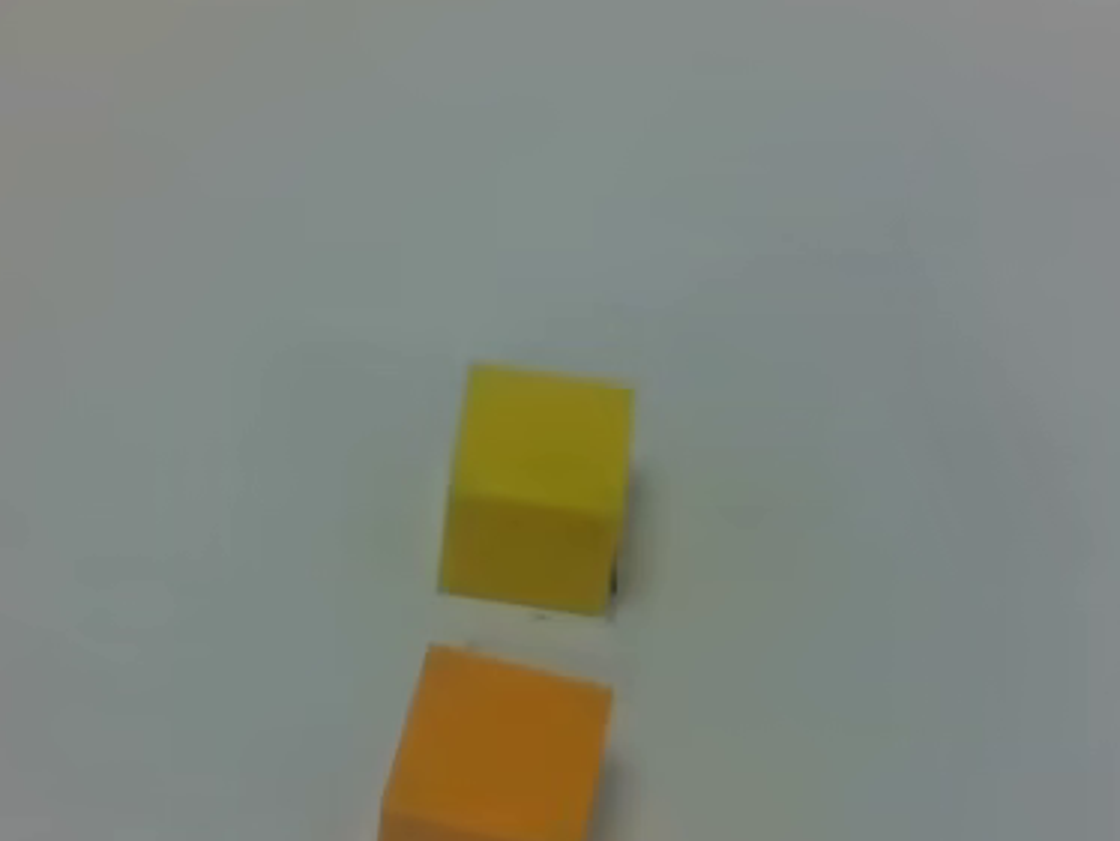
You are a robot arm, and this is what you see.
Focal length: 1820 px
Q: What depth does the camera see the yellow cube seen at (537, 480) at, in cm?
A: 41.1 cm.
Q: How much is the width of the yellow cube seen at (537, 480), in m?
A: 0.040 m.
